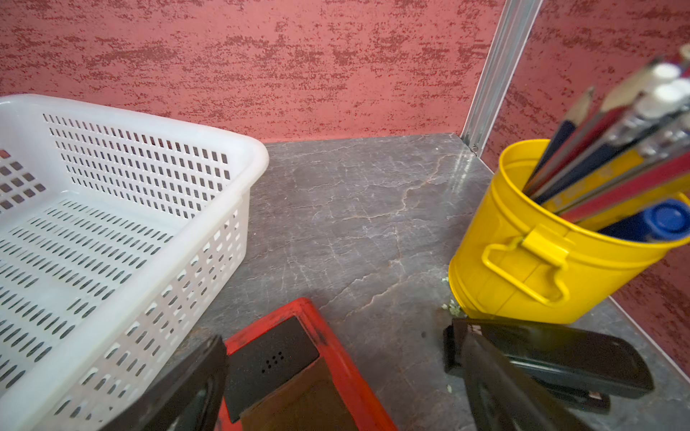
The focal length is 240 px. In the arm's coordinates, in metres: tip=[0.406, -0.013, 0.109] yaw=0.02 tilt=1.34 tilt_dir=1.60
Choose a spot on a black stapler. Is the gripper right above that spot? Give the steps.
Black stapler: pixel (588, 365)
Where the gripper would land: (345, 402)
Error right in the image ~ 0.140 m
Error up in the image ~ 0.014 m
Image right, in the arm's axes = (cos(yaw), sin(yaw)) = (cos(0.02), sin(0.02)) = (1.000, 0.020)
Image up, in the arm's axes = (-sin(yaw), cos(yaw)) = (-0.020, 1.000)
Move = error right * image right + error up * image up = 0.140 * (1.000, 0.020) + 0.014 * (-0.020, 1.000) = (0.140, 0.017) m
Target = tip + move = (0.406, -0.013) + (0.140, 0.017) = (0.546, 0.004) m
Distance to move = sqrt(0.140**2 + 0.017**2) = 0.141 m
Lined up (within 0.02 m)? 0.141 >= 0.02, so no
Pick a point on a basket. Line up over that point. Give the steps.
Basket: pixel (125, 187)
Where the gripper would land: (345, 402)
Error right in the image ~ -0.252 m
Error up in the image ~ 0.187 m
Image right, in the arm's axes = (cos(yaw), sin(yaw)) = (cos(0.02), sin(0.02)) = (1.000, 0.020)
Image up, in the arm's axes = (-sin(yaw), cos(yaw)) = (-0.020, 1.000)
Move = error right * image right + error up * image up = -0.252 * (1.000, 0.020) + 0.187 * (-0.020, 1.000) = (-0.256, 0.182) m
Target = tip + move = (0.406, -0.013) + (-0.256, 0.182) = (0.150, 0.169) m
Distance to move = sqrt((-0.256)**2 + 0.182**2) = 0.314 m
Lined up already (within 0.02 m)? 0.314 >= 0.02, so no
